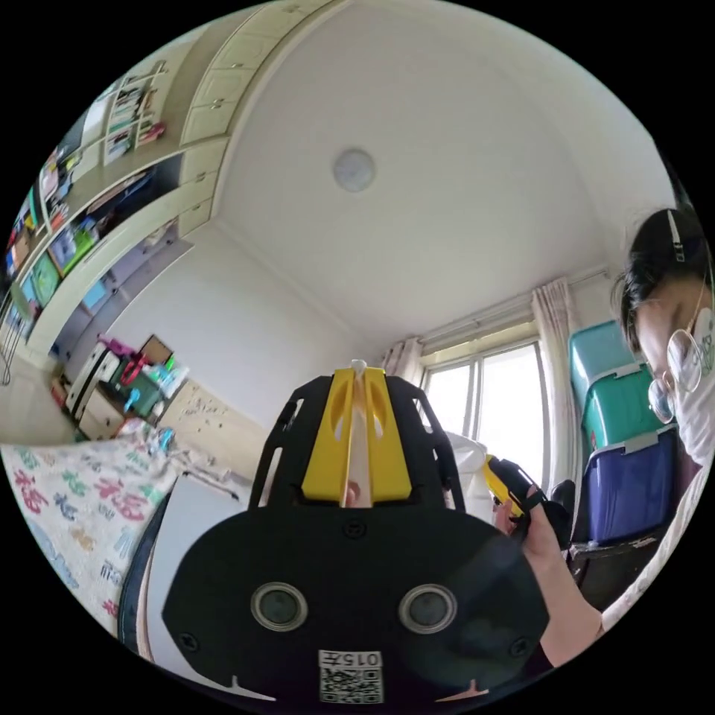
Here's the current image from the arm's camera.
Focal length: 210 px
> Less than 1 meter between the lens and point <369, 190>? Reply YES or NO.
NO.
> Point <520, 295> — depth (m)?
2.62
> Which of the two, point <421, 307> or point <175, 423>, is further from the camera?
point <421, 307>
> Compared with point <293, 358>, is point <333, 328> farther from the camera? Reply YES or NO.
YES.
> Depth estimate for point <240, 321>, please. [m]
3.35
